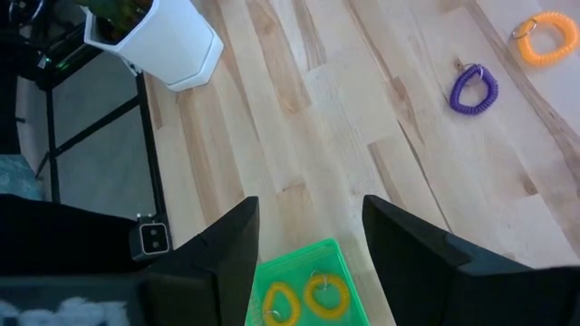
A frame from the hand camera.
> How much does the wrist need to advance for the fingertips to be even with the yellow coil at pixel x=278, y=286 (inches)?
7.4 inches.
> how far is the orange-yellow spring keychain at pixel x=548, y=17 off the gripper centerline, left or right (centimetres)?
Right: 25.7 centimetres.
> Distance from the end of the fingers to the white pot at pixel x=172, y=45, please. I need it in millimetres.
377 millimetres.
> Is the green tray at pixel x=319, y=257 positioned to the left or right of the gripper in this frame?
Right.
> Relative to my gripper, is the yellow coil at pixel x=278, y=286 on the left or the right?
Left.
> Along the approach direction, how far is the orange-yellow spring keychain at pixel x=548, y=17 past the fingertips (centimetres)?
23.9 centimetres.
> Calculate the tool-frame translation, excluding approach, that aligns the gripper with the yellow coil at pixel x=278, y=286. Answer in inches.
Left: 0.9 inches, down: 8.5 inches.
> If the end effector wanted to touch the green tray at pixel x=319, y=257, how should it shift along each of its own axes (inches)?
Right: 1.0 inches, down: 6.7 inches, forward: 7.4 inches.
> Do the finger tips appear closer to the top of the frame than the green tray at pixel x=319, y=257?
Yes.
